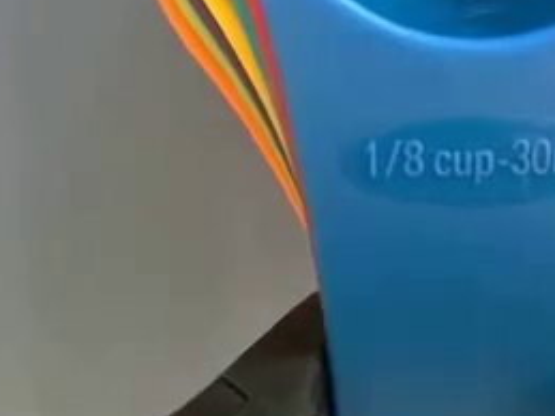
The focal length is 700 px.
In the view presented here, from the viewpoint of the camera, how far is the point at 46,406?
0.521 ft

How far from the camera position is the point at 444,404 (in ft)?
0.268

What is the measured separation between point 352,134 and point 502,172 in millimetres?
16

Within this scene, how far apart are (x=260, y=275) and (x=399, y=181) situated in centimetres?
8.3

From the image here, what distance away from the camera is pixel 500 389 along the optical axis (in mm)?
80

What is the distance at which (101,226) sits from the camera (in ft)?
0.502

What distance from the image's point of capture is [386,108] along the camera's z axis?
67 mm

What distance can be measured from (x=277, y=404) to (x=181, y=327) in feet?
0.281

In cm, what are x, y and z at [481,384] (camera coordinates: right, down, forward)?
(2.4, 2.1, 8.0)

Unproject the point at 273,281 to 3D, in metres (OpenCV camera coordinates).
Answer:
(0.000, 0.016, 0.150)

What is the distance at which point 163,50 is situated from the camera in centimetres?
14.7

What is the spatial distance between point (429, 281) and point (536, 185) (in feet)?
0.051

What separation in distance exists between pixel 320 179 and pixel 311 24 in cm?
1.6

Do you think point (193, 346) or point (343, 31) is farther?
point (193, 346)

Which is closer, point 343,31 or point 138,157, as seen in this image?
point 343,31

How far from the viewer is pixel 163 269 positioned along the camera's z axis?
0.500 feet

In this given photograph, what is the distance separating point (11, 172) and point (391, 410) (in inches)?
4.01

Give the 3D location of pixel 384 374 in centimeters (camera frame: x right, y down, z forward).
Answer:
(1.3, 1.9, 8.1)

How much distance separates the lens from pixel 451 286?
0.074 metres

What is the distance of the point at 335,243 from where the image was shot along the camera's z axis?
0.245 feet
